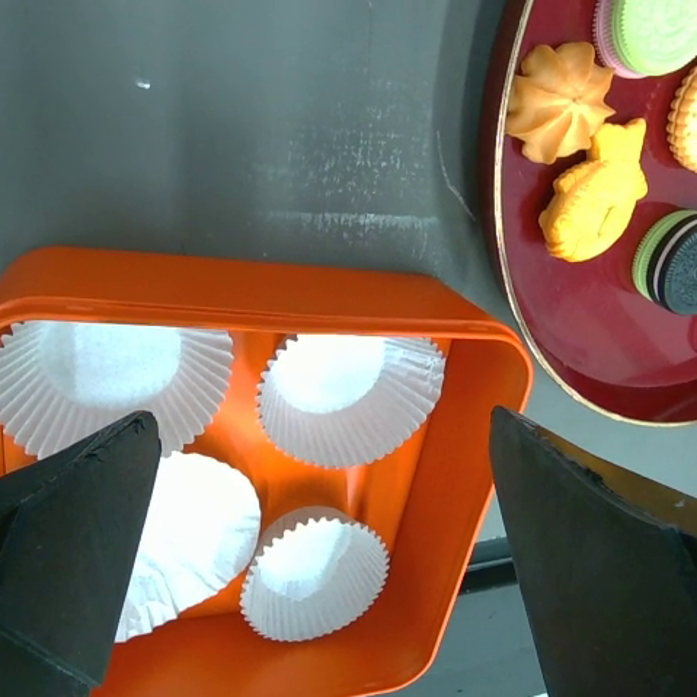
If the image gets a direction arrow showing which way the white paper cup at pixel [66, 379] must move to reach the gripper, does it point left or right?
A. right B. left

A

Which sideways direction, right or left, would not bring the gripper nearer to the white paper cup at pixel [66, 379] as the camera sees it?
A. left B. right

B

